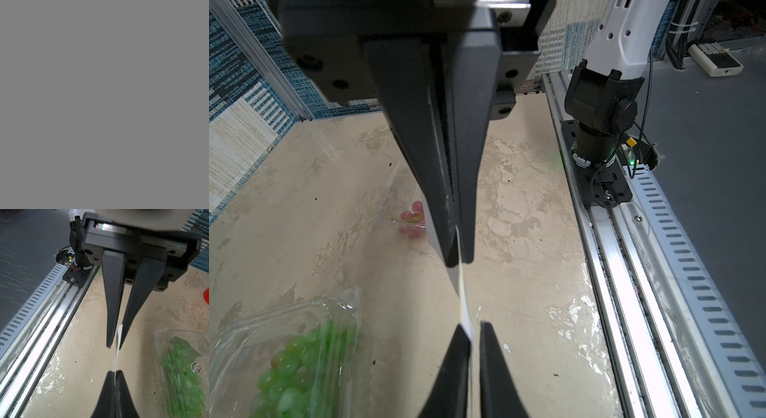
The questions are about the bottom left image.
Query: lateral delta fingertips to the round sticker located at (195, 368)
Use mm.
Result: Just about 176 mm to the right.
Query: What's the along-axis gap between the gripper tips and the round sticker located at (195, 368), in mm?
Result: 118 mm more.
